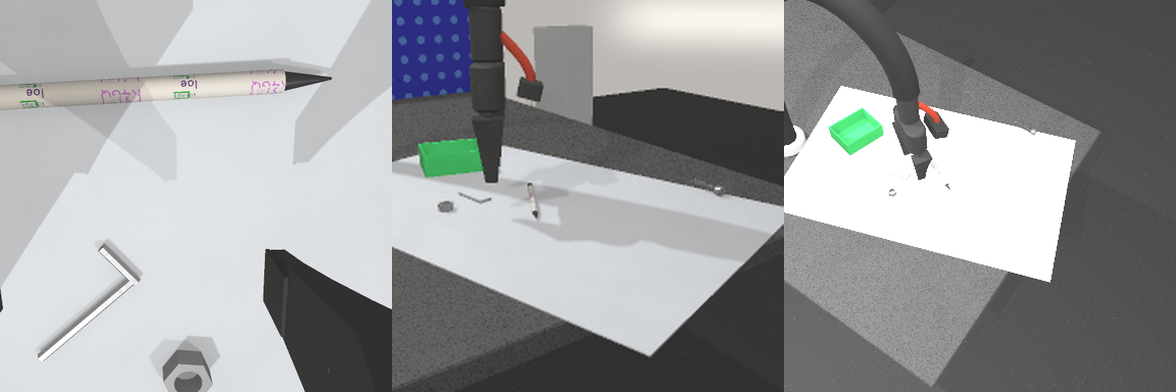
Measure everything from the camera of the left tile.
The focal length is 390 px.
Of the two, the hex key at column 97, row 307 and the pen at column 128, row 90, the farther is the hex key.
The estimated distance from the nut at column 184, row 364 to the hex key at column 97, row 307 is five centimetres.
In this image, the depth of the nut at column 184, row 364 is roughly seventeen centimetres.
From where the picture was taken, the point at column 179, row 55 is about fifteen centimetres away.
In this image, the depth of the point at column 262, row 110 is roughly sixteen centimetres.
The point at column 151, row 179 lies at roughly sixteen centimetres from the camera.
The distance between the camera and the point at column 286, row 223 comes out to seventeen centimetres.
